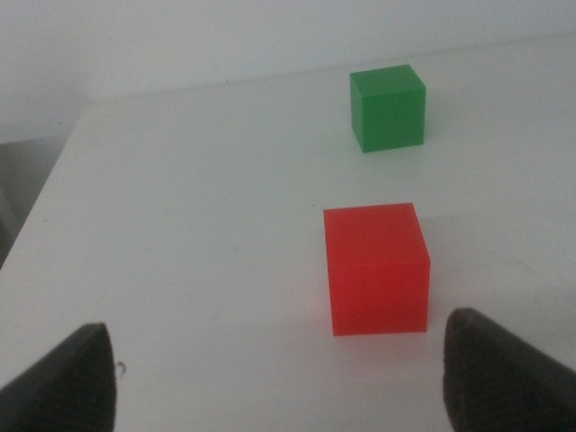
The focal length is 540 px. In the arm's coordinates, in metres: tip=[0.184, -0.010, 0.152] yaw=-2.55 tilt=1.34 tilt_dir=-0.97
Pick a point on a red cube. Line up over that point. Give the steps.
Red cube: pixel (379, 263)
Going straight down, the gripper lands: below the picture
Gap right in the picture ~ 0.045 m
Gap up in the picture ~ 0.126 m
Picture right, in the arm's axes = (cos(yaw), sin(yaw)) = (cos(-2.55), sin(-2.55)) = (-0.830, -0.558)
Picture up, in the arm's axes = (-sin(yaw), cos(yaw)) = (0.558, -0.830)
Move = gap right * picture right + gap up * picture up = 0.045 * (-0.830, -0.558) + 0.126 * (0.558, -0.830) = (0.033, -0.130) m
Target = tip + move = (0.184, -0.010) + (0.033, -0.130) = (0.217, -0.140) m
Distance to move = sqrt(0.033**2 + (-0.130)**2) = 0.134 m
Lined up already (within 0.02 m)? 0.134 >= 0.02, so no
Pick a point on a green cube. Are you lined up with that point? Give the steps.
Green cube: pixel (388, 89)
Going straight down, the gripper lands: below the picture
Gap right in the picture ~ 0.089 m
Gap up in the picture ~ 0.326 m
Picture right, in the arm's axes = (cos(yaw), sin(yaw)) = (cos(-2.55), sin(-2.55)) = (-0.830, -0.558)
Picture up, in the arm's axes = (-sin(yaw), cos(yaw)) = (0.558, -0.830)
Move = gap right * picture right + gap up * picture up = 0.089 * (-0.830, -0.558) + 0.326 * (0.558, -0.830) = (0.108, -0.320) m
Target = tip + move = (0.184, -0.010) + (0.108, -0.320) = (0.292, -0.330) m
Distance to move = sqrt(0.108**2 + (-0.320)**2) = 0.338 m
Lined up (within 0.02 m)? 0.338 >= 0.02, so no
